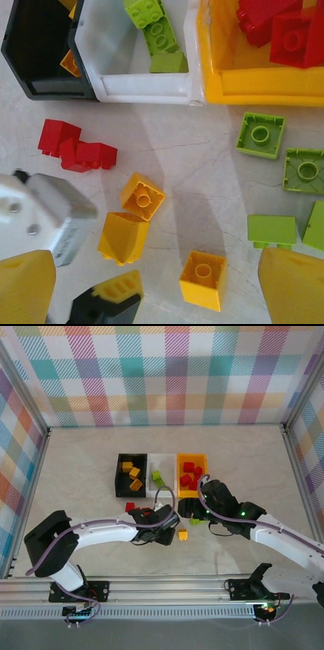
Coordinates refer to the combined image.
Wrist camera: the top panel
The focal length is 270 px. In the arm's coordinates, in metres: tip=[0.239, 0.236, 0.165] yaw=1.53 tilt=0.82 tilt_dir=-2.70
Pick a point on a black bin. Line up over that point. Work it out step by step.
Black bin: pixel (40, 88)
Going straight down, the gripper lands at: (236, 242)
Error right in the image ≈ -0.214 m
Error up in the image ≈ 0.184 m
Image right, in the arm's axes = (cos(yaw), sin(yaw)) = (cos(1.53), sin(1.53)) = (0.041, 0.999)
Image up, in the arm's axes = (-sin(yaw), cos(yaw)) = (-0.999, 0.041)
Move = error right · image right + error up · image up = -0.214 · (0.041, 0.999) + 0.184 · (-0.999, 0.041) = (-0.193, -0.206) m
New position = tip + move = (0.239, 0.236) + (-0.193, -0.206) = (0.046, 0.030) m
Length of the move = √((-0.193)² + (-0.206)²) = 0.282 m
Lined up already (within 0.02 m)? 0.282 ≥ 0.02, so no
